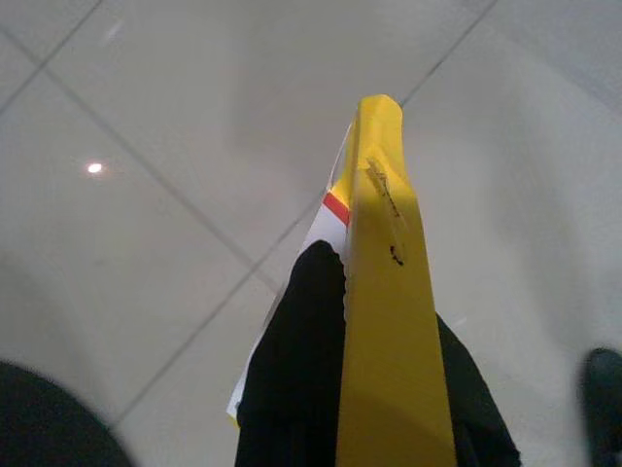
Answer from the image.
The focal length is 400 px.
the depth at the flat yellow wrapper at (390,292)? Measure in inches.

2.8in.

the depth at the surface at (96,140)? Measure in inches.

23.9in.

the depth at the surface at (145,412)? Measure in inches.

23.2in.

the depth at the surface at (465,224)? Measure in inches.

21.6in.

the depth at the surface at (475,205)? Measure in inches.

21.7in.

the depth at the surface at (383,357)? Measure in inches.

2.4in.

